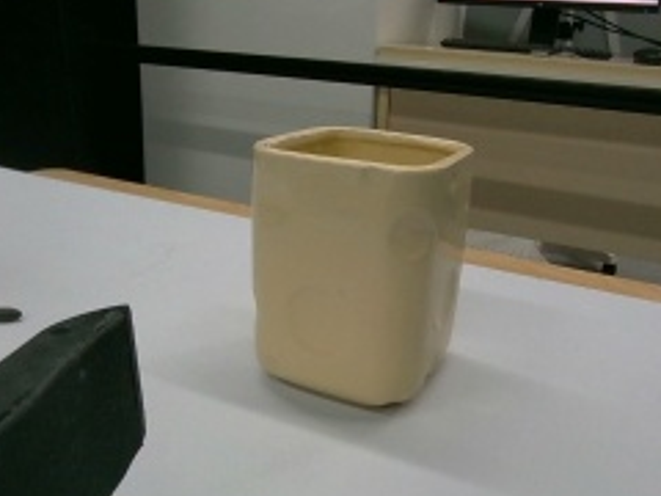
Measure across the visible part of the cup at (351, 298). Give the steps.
Actual span ≈ 13.4 cm
Endpoints: (344, 401), (365, 126)
Span in pixels = √((365 - 344)² + (401 - 126)²) = 276 px
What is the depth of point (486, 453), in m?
0.241
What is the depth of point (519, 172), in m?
1.409
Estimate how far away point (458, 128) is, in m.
1.430
